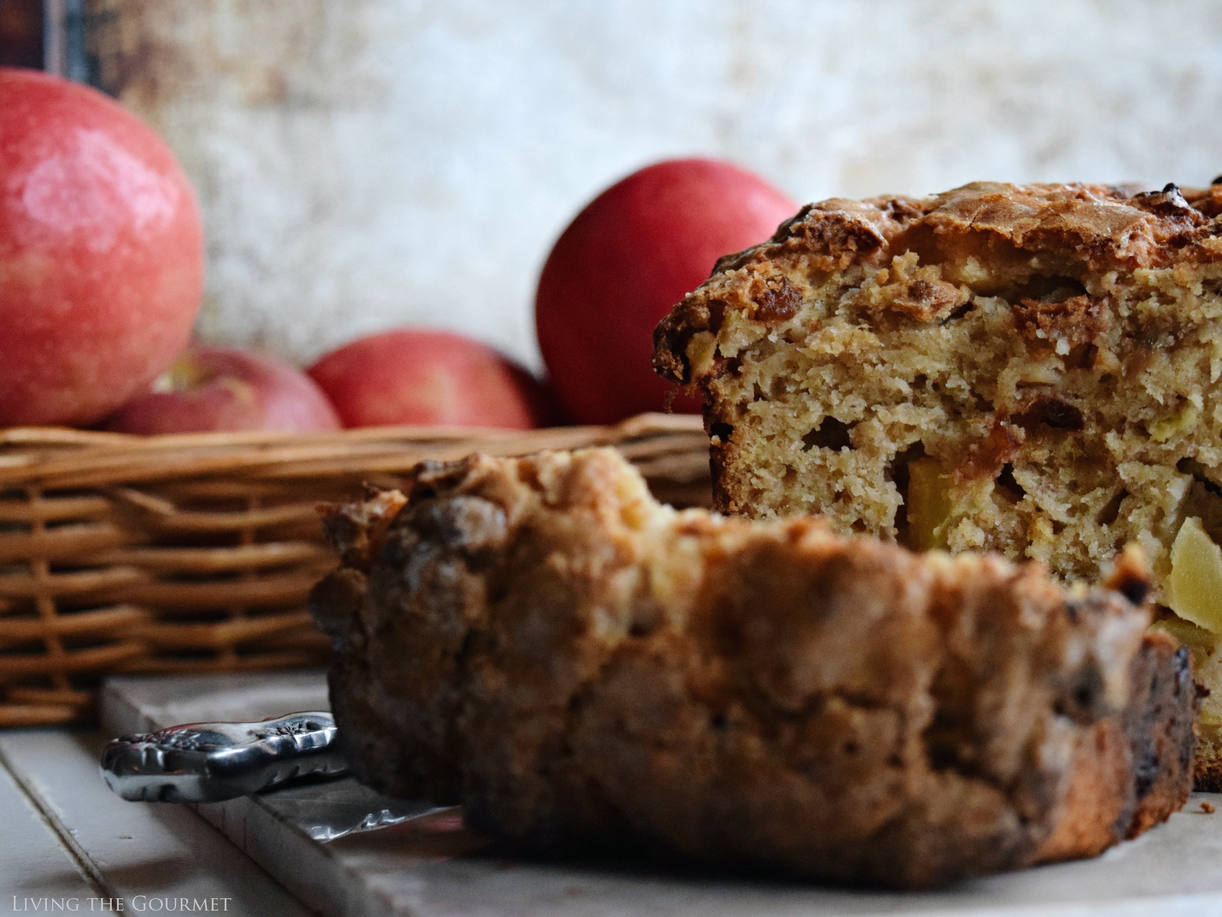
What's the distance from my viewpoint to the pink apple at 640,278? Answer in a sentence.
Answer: The estimated depth of the pink apple at 640,278 from the camera is 0.488 m.
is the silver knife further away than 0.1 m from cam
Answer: Yep.
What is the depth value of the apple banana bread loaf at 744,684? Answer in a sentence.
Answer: The depth at the apple banana bread loaf at 744,684 is 0.293 m.
